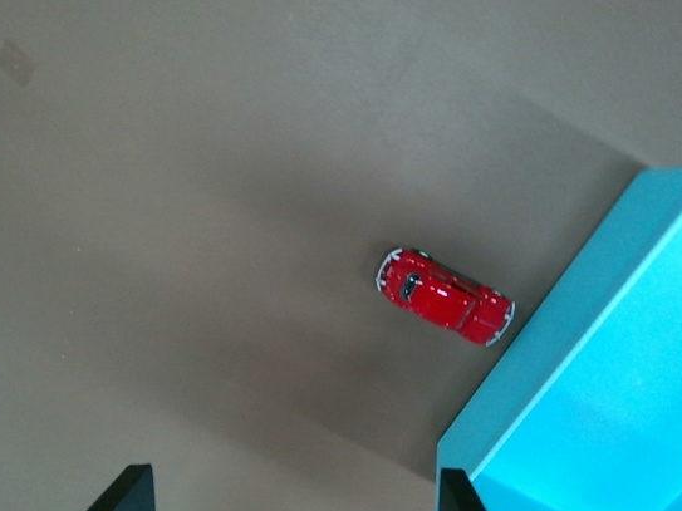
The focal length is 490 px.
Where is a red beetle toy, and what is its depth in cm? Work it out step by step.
Position in the image: (446, 294)
Edges: (381, 263), (505, 330)
Size in the image = sqrt((505 - 381)**2 + (330 - 263)**2) = 141 px
Physical size ~ 11.3 cm
Distance = focal length * physical size / size in the image = 490 * 11.3 / 141 = 39.3 cm
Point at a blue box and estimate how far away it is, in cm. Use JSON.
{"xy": [607, 402], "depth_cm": 43.2}
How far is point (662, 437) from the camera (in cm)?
43.7
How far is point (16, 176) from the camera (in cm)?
42.0
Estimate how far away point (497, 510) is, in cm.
43.8
